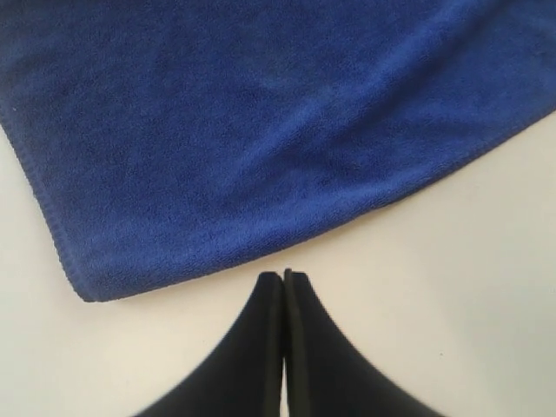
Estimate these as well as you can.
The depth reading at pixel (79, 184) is 0.249m.
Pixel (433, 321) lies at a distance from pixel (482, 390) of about 0.046m.
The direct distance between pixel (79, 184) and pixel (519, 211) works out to 0.263m.
